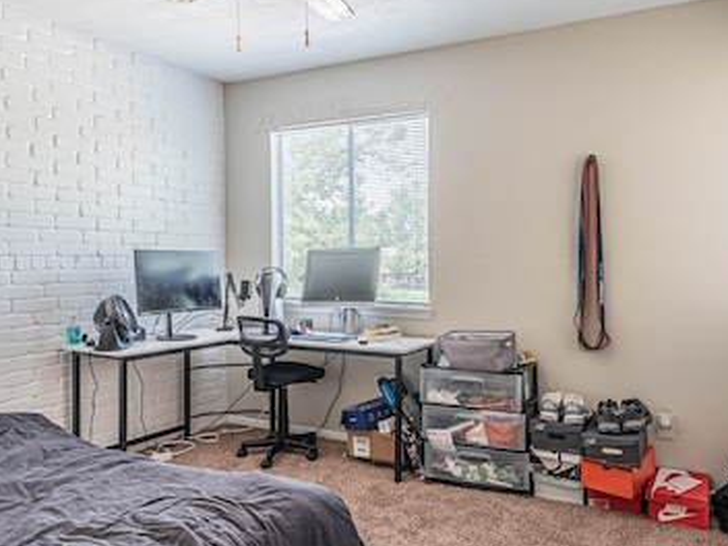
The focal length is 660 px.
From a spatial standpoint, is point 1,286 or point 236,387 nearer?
point 1,286

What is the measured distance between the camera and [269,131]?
4.61 m

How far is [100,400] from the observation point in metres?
3.95

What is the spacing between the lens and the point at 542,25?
11.7 ft

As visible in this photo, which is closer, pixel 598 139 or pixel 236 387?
pixel 598 139

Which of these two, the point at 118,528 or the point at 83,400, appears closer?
the point at 118,528

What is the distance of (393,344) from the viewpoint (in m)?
3.69

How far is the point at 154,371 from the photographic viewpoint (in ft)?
14.0

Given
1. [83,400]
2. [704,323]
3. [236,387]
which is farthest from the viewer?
[236,387]

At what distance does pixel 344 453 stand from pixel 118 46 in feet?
9.18

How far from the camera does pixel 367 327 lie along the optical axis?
420 centimetres

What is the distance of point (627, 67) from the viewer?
11.1ft

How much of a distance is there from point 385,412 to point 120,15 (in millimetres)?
2586

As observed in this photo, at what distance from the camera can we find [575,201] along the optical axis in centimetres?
353

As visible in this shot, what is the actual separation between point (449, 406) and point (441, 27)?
6.74 ft

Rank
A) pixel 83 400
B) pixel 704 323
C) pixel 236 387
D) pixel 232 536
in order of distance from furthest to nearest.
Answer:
pixel 236 387 > pixel 83 400 > pixel 704 323 > pixel 232 536

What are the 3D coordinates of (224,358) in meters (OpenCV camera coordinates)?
(-0.99, 0.61, 4.78)

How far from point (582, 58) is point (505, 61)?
1.42 feet

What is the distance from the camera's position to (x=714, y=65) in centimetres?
314

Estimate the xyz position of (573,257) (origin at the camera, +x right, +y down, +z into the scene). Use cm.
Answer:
(114, -8, 354)

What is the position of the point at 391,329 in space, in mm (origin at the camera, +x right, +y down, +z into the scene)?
(173, 339, 3960)

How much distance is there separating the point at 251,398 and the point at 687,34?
353 cm

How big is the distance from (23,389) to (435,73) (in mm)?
2884
